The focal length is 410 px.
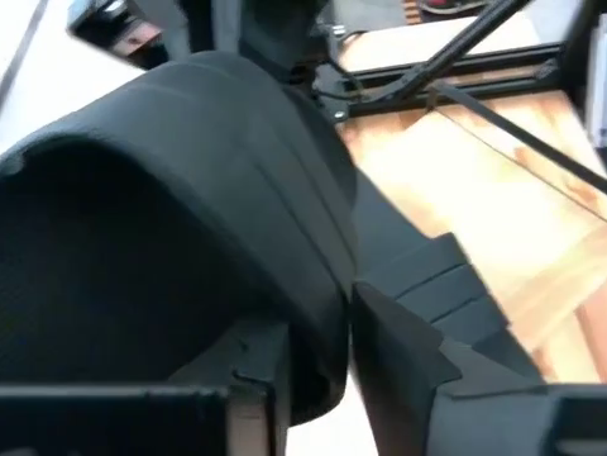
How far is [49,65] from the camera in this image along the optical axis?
224.4cm

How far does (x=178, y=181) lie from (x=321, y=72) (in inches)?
21.10

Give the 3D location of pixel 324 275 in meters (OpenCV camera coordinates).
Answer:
(0.005, 0.011, 0.099)

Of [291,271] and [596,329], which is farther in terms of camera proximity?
[596,329]

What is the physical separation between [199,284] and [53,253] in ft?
0.120

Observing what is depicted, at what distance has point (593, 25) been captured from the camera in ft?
1.625

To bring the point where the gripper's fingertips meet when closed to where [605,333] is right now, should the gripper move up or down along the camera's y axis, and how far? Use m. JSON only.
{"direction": "down", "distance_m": 0.086}

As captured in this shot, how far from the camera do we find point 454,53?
0.500 meters

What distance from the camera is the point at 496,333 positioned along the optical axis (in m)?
0.237

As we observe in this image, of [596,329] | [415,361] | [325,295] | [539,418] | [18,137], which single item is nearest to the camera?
[539,418]

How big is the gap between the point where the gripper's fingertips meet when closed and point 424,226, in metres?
0.242

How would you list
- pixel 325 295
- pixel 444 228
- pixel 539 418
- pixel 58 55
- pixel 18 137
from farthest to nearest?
pixel 58 55 → pixel 18 137 → pixel 444 228 → pixel 325 295 → pixel 539 418

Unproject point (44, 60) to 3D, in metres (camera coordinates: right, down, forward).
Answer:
(-1.469, -0.952, 2.272)

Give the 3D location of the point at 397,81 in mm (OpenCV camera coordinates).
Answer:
(126, -196, 554)

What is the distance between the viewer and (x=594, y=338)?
1.354 ft

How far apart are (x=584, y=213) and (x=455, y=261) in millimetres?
151

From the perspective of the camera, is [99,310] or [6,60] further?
[6,60]

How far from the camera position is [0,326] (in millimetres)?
94

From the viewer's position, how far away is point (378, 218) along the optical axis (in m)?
0.294

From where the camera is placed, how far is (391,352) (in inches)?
3.08

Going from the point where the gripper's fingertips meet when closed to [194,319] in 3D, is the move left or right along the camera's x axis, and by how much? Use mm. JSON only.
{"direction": "left", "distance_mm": 38}

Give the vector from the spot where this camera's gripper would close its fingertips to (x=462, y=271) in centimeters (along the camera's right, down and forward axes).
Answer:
(8.7, 0.6, 13.7)

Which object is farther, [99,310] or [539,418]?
[99,310]

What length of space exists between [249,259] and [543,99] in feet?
2.055

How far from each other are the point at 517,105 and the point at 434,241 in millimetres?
422

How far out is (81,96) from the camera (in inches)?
81.43

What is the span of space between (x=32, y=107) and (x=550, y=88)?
2.348 m
